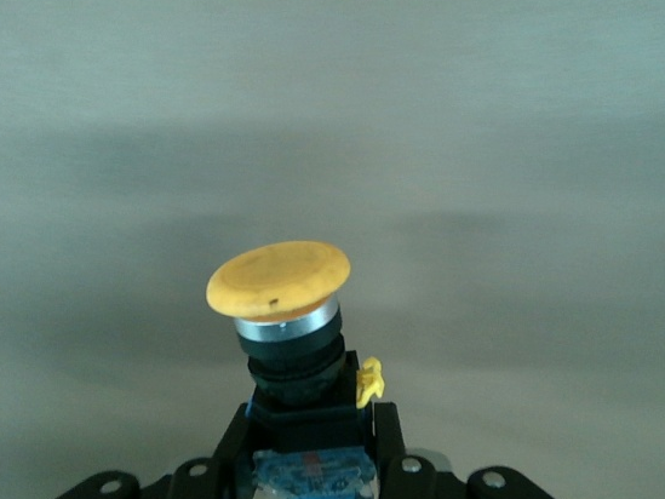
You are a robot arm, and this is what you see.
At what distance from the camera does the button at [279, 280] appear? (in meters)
0.126 m
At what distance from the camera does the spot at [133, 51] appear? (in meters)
0.216 m
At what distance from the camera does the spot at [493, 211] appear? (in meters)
0.220 m
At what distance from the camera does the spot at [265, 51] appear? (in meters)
0.211 m
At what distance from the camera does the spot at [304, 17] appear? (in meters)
0.205 m
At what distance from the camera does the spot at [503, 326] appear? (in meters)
0.236 m
